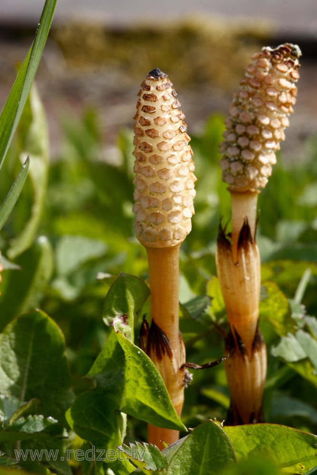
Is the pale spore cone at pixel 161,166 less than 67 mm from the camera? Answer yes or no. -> No.
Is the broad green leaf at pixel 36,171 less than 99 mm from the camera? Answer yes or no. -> No.
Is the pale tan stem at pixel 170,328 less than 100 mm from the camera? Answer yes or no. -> No.
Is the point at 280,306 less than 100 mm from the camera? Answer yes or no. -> No.
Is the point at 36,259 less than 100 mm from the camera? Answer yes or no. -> No.
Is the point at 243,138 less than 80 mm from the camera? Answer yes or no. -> No.
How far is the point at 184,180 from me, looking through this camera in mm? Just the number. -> 150
